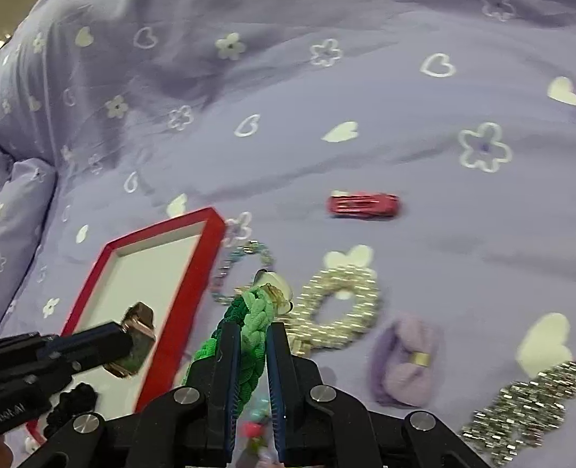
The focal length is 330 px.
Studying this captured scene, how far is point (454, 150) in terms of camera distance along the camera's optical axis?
0.232m

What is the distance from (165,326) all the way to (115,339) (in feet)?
0.239

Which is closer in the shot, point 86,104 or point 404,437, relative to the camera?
point 404,437

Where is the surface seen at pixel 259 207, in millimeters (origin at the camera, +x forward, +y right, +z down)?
(325, -28, -26)

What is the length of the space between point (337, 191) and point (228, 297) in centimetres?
12.8

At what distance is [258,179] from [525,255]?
265mm

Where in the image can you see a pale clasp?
(275,288)

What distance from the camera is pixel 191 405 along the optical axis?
6.9cm

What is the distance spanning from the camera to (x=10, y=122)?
0.584m

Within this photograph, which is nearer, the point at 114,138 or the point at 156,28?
the point at 156,28

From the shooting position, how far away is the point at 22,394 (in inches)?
3.88

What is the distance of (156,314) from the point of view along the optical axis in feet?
0.999

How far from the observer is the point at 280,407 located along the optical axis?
74mm

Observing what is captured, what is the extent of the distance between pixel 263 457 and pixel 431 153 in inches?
9.83

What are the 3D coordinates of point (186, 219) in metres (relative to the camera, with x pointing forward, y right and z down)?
(0.350, -0.111, -0.016)

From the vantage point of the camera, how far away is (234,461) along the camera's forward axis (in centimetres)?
16.7

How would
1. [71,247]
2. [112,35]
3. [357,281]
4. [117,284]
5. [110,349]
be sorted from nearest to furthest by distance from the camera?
1. [110,349]
2. [357,281]
3. [117,284]
4. [112,35]
5. [71,247]

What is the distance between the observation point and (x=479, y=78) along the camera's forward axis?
267 mm
